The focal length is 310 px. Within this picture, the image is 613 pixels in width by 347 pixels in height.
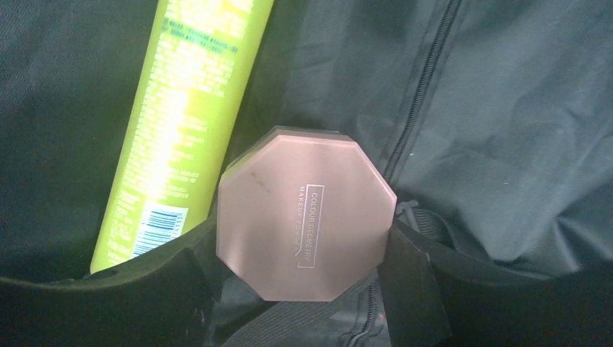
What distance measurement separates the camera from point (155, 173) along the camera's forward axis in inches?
5.30

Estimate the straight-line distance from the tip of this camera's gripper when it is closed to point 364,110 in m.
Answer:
0.062

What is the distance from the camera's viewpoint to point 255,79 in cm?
14.6

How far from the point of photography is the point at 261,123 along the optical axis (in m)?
0.151

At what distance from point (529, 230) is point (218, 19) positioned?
0.663ft

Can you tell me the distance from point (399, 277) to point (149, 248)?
111 millimetres

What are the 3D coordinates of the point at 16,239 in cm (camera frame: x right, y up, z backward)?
(-12.0, -2.6, -12.8)

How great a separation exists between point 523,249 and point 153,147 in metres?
0.212

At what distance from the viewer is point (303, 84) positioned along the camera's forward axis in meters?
0.147

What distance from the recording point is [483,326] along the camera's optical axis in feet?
0.187

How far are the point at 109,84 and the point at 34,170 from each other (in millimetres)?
44

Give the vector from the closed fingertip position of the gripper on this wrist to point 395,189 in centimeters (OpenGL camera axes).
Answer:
(5.3, 1.1, -3.2)

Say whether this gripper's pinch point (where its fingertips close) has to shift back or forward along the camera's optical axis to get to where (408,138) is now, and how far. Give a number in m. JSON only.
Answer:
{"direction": "forward", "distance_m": 0.022}

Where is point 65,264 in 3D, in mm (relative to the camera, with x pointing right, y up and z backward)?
(-119, -43, -152)

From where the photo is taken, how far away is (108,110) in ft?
0.432

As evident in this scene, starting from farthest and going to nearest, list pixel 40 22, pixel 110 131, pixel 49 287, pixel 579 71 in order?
1. pixel 579 71
2. pixel 110 131
3. pixel 40 22
4. pixel 49 287

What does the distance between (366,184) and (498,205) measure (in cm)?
11.1

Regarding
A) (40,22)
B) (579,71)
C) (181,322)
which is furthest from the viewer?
(579,71)

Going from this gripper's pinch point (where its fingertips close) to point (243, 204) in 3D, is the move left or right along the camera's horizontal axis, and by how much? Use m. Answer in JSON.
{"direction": "left", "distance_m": 0.020}

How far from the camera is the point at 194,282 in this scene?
0.094 m

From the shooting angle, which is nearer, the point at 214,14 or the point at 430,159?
the point at 214,14

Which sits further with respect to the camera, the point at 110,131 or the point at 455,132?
the point at 455,132

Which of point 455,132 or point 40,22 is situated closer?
point 40,22

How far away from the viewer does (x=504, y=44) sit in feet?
0.506

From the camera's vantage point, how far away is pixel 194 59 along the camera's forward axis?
0.123 metres

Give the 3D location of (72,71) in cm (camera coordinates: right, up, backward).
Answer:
(-8.9, 4.0, -11.7)

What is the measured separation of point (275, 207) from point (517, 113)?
0.140 m
